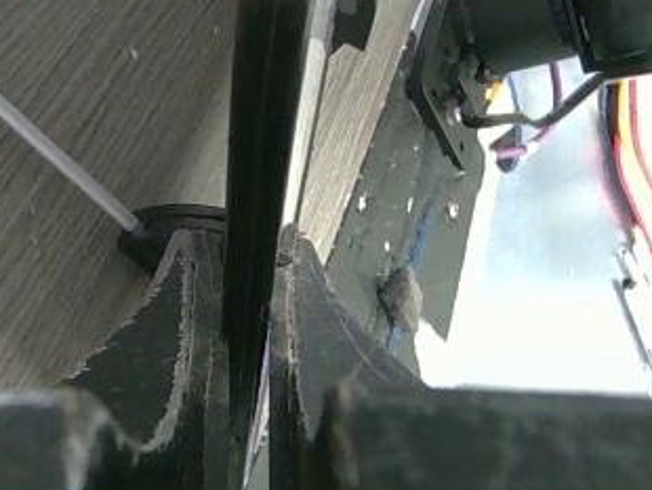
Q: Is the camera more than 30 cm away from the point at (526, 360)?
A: Yes.
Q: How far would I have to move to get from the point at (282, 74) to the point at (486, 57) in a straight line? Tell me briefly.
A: Somewhere around 45.5 cm.
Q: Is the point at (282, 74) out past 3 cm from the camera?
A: Yes.
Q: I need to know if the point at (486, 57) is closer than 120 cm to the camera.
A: Yes.
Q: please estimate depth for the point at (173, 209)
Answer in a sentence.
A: It's 26.6 cm away.
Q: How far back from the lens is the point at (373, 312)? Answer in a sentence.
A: It's about 38.6 cm away.
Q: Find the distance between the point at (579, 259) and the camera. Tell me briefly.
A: 69.2 cm, roughly.
